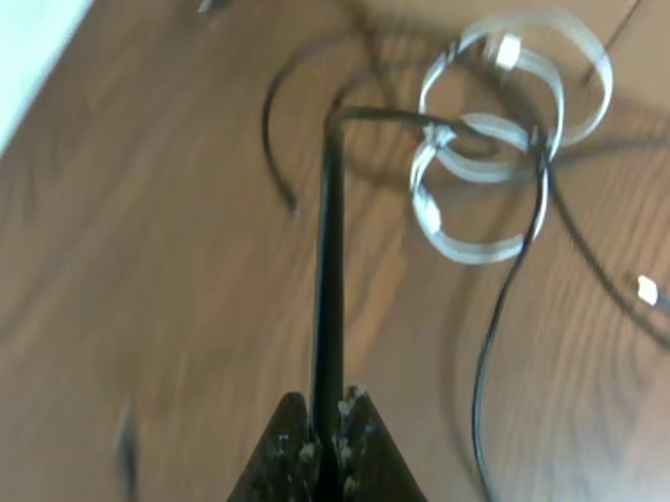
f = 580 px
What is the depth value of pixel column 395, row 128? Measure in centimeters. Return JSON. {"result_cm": 45.1}
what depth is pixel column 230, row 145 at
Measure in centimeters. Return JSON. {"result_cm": 46.2}
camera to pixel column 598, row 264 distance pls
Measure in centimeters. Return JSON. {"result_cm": 41.4}
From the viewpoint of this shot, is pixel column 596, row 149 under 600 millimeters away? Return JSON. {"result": true}
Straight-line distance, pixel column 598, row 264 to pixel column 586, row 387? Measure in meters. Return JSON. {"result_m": 0.087}
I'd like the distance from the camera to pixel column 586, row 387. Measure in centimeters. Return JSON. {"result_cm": 39.8}
